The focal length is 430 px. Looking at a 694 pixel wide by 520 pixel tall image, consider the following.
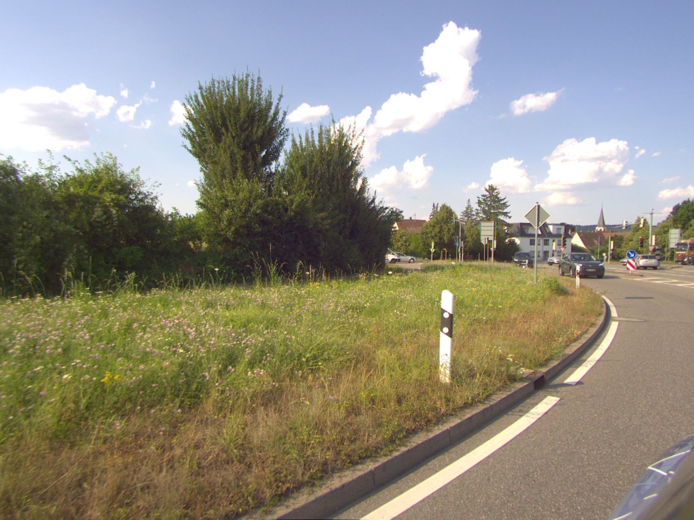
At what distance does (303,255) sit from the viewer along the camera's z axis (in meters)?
19.6

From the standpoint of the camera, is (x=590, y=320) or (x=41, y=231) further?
(x=41, y=231)

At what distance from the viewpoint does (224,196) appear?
1625 centimetres

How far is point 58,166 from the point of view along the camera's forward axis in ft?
43.6

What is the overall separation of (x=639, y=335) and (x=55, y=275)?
13337mm

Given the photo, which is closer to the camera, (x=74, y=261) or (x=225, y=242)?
(x=74, y=261)

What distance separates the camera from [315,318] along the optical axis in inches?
258

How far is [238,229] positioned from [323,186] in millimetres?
10508

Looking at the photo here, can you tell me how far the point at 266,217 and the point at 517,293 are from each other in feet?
31.2

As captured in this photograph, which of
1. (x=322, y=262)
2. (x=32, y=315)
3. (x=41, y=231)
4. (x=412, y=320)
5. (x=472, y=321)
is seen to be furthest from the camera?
(x=322, y=262)

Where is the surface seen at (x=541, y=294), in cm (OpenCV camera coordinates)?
(514, 89, 1189)

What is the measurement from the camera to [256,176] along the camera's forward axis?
18.3 meters

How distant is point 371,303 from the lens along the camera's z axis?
7.75 meters

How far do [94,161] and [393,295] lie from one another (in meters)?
10.6

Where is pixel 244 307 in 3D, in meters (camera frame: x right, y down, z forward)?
(-1.72, 0.77, 7.08)

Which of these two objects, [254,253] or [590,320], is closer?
[590,320]

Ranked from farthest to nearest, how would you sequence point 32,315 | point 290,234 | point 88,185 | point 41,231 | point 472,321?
point 290,234, point 88,185, point 41,231, point 472,321, point 32,315

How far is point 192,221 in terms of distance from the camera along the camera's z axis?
15.3 metres

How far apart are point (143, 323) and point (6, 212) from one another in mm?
8076

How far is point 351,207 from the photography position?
24.9 m

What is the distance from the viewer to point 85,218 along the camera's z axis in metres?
11.7

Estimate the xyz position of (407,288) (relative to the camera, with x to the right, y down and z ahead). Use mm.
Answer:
(1401, 633, 10148)

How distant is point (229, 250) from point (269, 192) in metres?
3.68
